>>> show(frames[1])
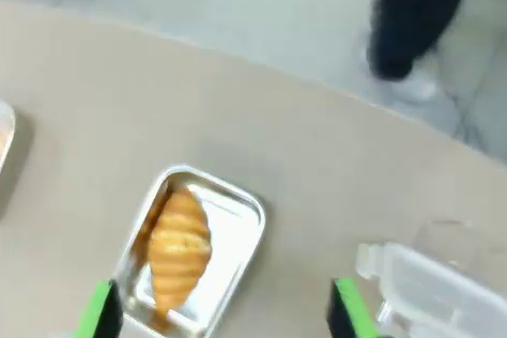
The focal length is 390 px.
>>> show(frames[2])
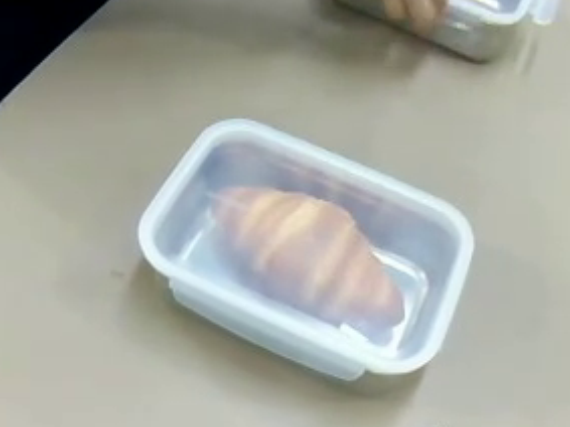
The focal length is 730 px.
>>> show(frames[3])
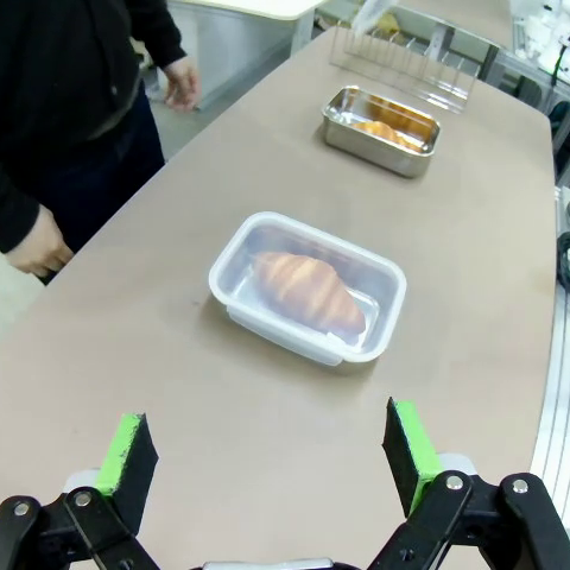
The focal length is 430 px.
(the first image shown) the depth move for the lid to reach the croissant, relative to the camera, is farther
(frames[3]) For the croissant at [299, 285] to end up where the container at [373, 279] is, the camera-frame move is 3.3 in to the right, 0.3 in up and 0.4 in forward.
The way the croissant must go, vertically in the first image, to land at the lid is down.
